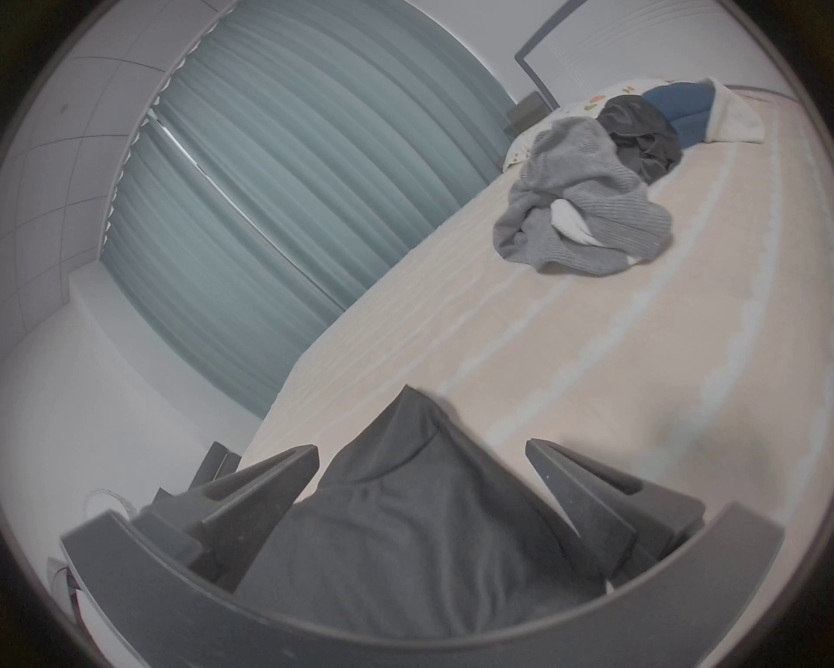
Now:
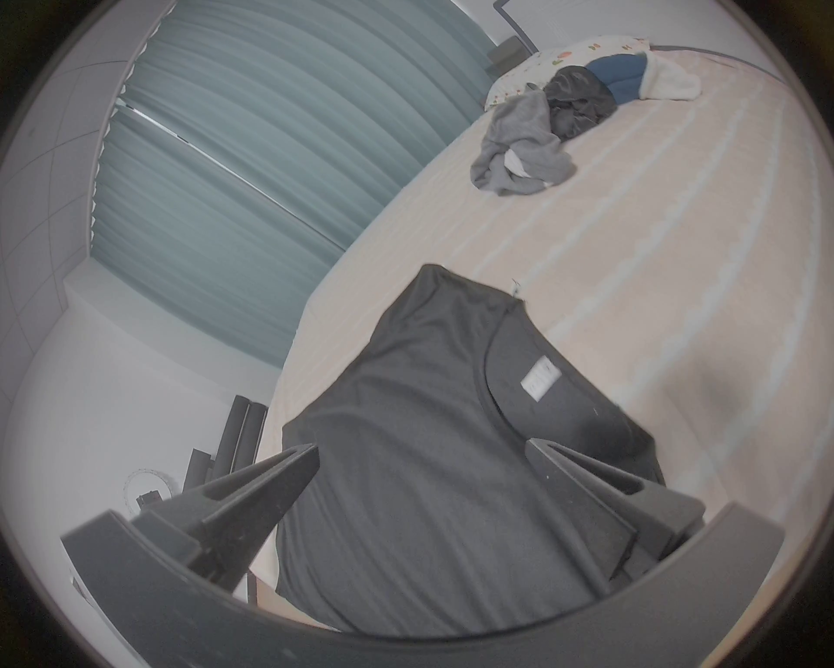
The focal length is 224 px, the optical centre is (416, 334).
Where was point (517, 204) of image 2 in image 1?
[579, 292]
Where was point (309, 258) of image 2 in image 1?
[307, 313]
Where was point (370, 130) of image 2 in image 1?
[383, 186]
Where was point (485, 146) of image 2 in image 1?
[516, 198]
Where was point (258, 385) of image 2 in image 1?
[237, 435]
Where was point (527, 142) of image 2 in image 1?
[598, 185]
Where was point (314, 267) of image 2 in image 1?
[311, 323]
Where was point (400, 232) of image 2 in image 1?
[396, 305]
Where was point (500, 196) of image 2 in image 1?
[543, 274]
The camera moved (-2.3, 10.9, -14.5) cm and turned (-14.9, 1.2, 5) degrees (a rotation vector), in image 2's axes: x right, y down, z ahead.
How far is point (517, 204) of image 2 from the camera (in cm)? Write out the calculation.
Match in image 1: (579, 292)
Lens distortion: too large to triangulate
Depth by eye ≈ 29.9 cm
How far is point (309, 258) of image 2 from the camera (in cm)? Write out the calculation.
Match in image 1: (307, 313)
Lens distortion: too large to triangulate
Depth by eye ≈ 150.3 cm
